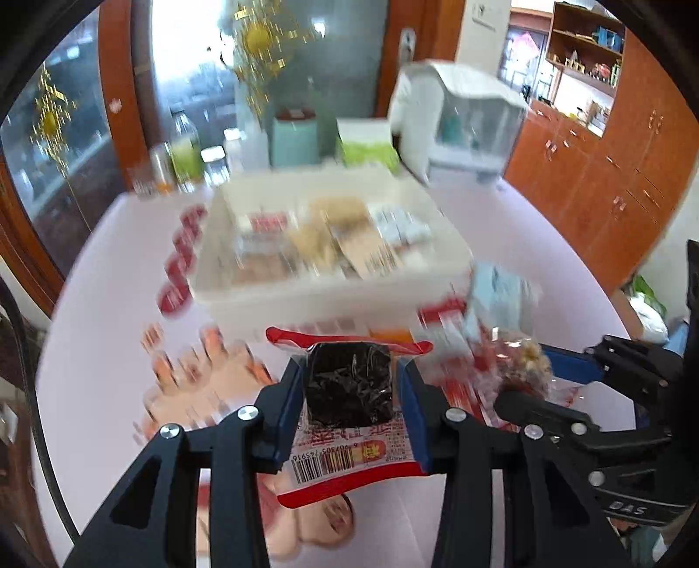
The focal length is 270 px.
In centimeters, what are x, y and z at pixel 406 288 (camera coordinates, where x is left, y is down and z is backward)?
(-6.6, -0.9, -29.7)

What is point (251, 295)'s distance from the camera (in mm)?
238

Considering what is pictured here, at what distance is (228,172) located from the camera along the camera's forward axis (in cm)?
53.8

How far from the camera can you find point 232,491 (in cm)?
4.7

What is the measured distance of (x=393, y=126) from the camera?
55.8cm

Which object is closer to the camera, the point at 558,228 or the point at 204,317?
the point at 204,317

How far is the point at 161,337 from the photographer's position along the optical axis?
0.29 m

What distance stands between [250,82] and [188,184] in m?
0.28

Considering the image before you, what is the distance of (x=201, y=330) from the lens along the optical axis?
300mm

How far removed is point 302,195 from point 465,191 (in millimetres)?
415

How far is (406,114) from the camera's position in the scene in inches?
20.52

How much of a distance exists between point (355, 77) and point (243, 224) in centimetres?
46.5

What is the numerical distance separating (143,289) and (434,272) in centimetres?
41.3

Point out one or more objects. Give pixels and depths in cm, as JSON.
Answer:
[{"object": "red-edged snack packet", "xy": [350, 415], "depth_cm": 11.1}, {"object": "white bin", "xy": [332, 280], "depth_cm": 25.4}, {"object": "teal canister", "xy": [295, 136], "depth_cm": 48.2}]

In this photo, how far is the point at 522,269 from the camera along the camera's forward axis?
42.9cm

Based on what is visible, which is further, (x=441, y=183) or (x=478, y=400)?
(x=441, y=183)

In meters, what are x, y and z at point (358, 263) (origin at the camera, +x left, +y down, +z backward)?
(-0.014, -0.042, -0.345)

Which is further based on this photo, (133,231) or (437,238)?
(133,231)
